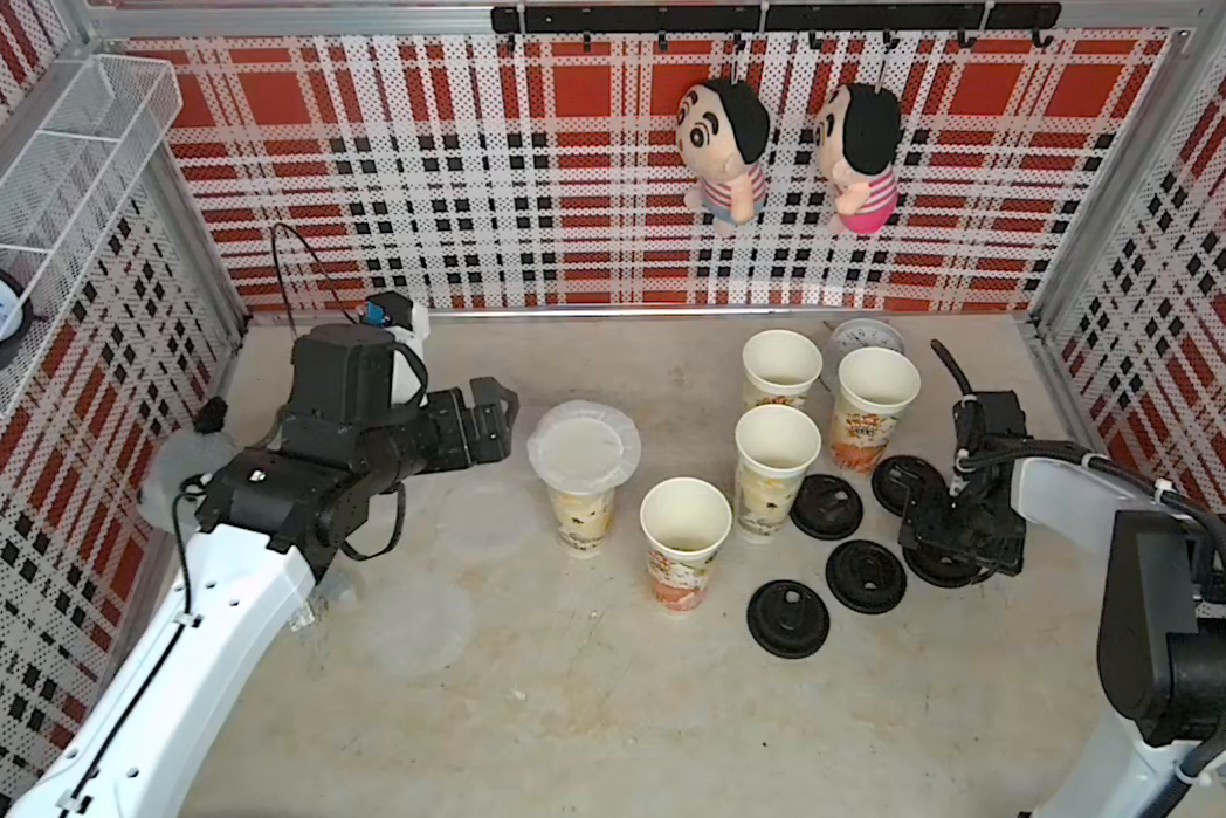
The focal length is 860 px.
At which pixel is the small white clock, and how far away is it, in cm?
(854, 335), 115.5 cm
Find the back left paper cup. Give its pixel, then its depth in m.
(778, 363), 0.990 m
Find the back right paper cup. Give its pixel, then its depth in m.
(876, 383), 0.978 m
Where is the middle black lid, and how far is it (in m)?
(865, 578), 0.954 m
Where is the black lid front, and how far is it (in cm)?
(790, 619), 92.4 cm
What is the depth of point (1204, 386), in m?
0.96
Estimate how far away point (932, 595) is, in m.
0.96
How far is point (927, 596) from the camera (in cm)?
95.9
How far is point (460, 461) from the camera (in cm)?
67.3
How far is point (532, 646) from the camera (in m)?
0.92
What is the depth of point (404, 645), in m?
0.92
